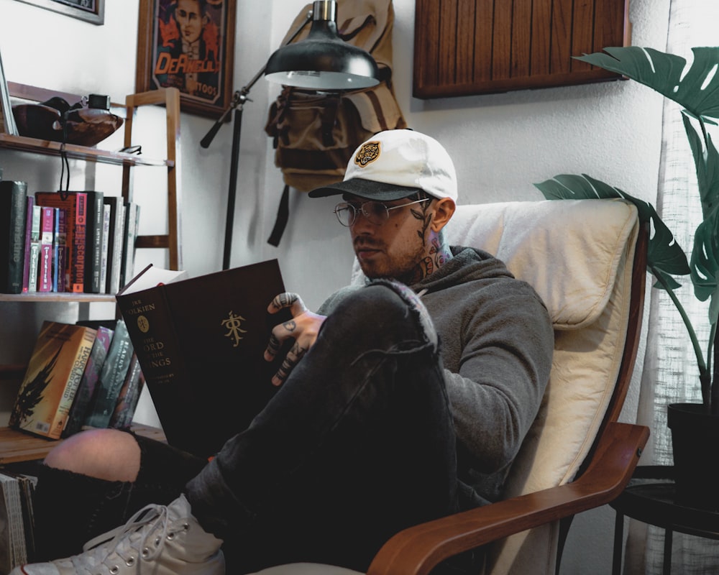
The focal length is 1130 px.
Length of the straight line joining the lamp stand at pixel <236, 137> and the chair cushion at pixel <551, 249>?
Options: 1.0 m | 1.5 m | 2.1 m | 3.0 m
1.0 m
Length of the straight line joining the eyeglasses at pixel <367, 211> and the book cover at pixel <204, 348>?
Options: 0.5 m | 0.3 m | 0.4 m
0.4 m
Depth-wise, which is further back, the white baseball cap or the lamp stand?
Options: the lamp stand | the white baseball cap
the lamp stand
